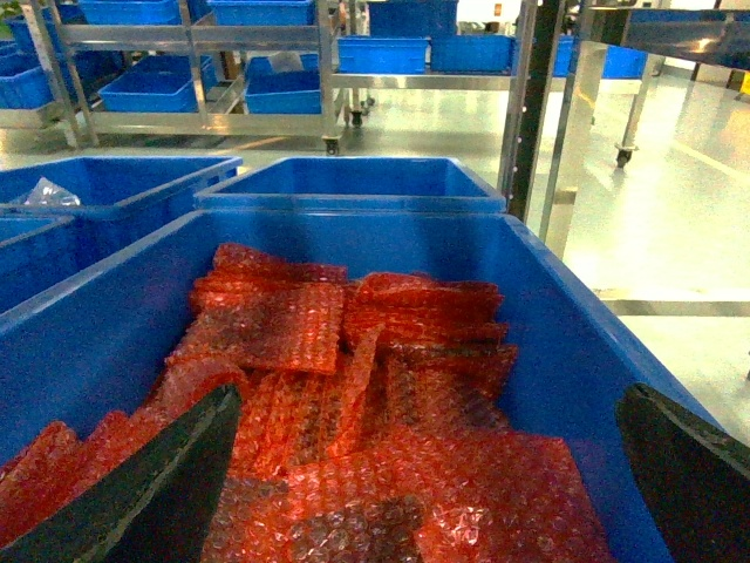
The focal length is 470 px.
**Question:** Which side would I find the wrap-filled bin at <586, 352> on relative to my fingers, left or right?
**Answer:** right

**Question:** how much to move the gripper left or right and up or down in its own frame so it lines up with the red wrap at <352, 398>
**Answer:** left 3.2 cm and down 15.2 cm

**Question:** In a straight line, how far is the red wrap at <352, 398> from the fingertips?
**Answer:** 22.5 cm

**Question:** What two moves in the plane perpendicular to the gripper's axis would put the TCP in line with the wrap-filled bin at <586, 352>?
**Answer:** right 10.5 cm and down 9.4 cm

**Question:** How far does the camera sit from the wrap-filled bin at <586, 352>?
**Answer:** 26.9 cm

